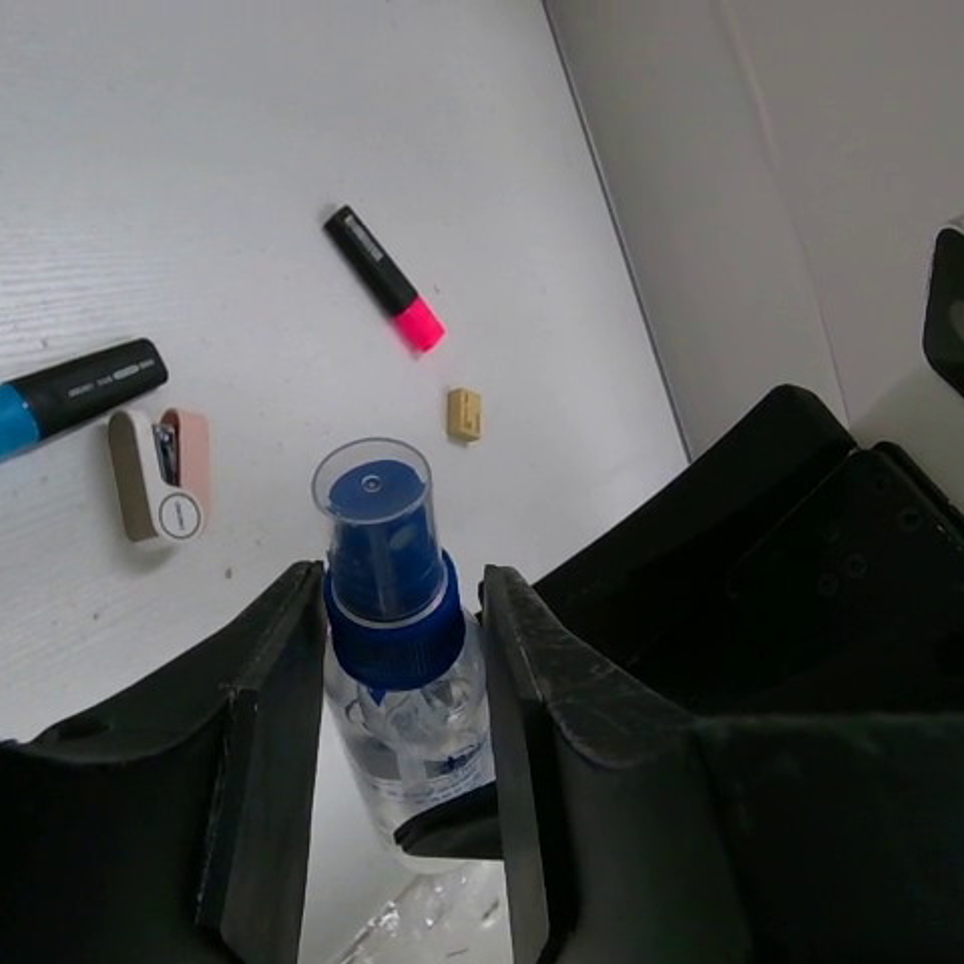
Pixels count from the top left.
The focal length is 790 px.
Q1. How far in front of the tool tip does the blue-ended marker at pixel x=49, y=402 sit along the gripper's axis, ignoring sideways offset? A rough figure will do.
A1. 15 centimeters

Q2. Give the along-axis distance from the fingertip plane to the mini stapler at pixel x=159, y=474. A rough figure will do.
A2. 14 centimeters

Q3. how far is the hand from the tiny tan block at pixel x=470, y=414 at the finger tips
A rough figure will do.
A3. 41 centimeters

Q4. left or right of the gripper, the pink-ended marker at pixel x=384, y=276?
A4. left

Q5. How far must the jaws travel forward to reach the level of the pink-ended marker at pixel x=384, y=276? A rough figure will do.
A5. 34 centimeters

